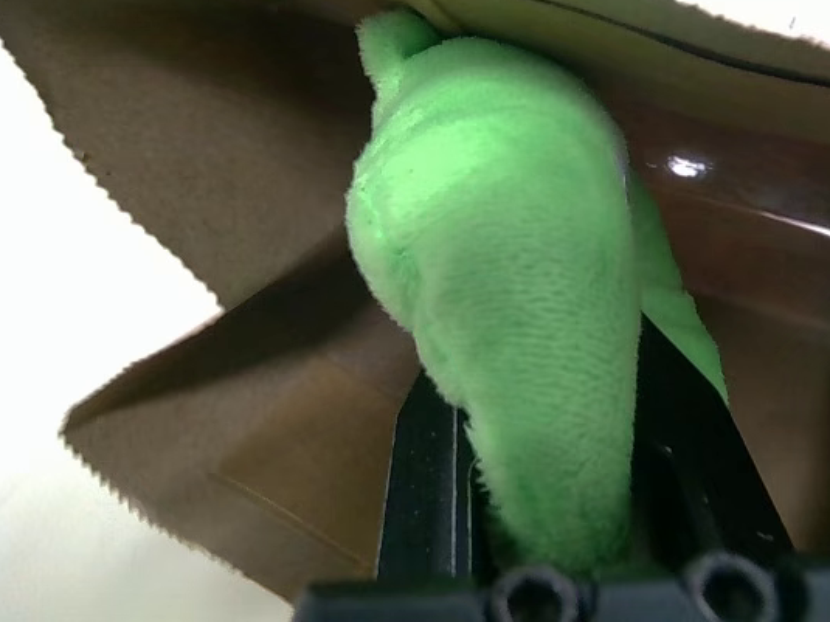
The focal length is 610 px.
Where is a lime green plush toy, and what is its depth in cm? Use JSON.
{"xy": [508, 329], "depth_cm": 5.5}
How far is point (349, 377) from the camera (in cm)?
12.7
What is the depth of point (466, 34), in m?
0.077
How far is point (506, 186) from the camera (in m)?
0.056
